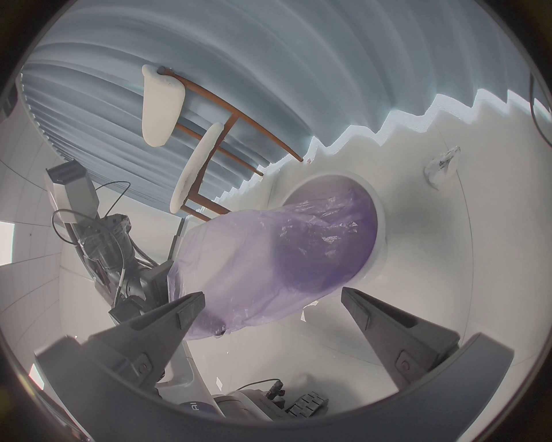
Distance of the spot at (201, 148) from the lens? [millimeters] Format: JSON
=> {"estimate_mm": 393}
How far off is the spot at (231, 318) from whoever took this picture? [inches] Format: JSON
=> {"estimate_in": 5.6}
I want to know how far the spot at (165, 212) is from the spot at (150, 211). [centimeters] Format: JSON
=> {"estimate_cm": 32.1}
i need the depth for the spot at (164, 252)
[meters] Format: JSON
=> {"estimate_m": 2.872}
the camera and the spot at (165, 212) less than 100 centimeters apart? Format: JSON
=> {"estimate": false}
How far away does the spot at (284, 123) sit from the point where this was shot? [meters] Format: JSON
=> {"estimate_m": 0.583}
